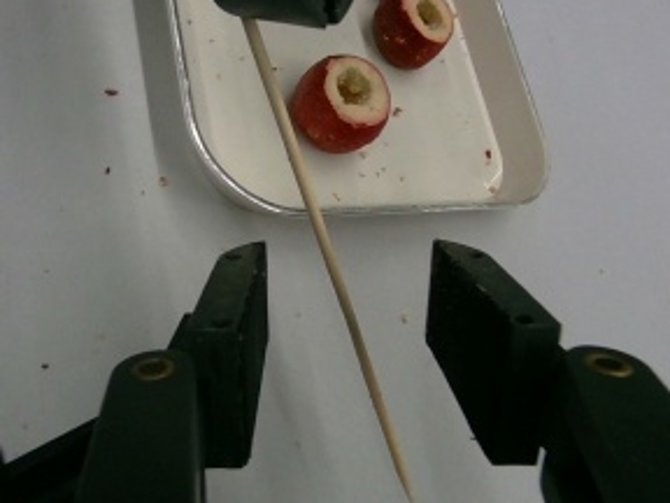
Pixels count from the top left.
Along the viewing direction, how far away is point 203,383? No need to be exact.
7 cm
Along the viewing direction, how far away is point 333,136? No need to be exact.
16 cm
Along the viewing direction, how far away is point 59,383? No need to be exact.
11 cm
Along the viewing direction, how far away is point 657,38? No need to be exact.
35 cm
Along the viewing direction, how far away is point 333,313? No need to be exact.
16 cm
Along the viewing direction, how far away is point 471,192? No need to be exact.
20 cm
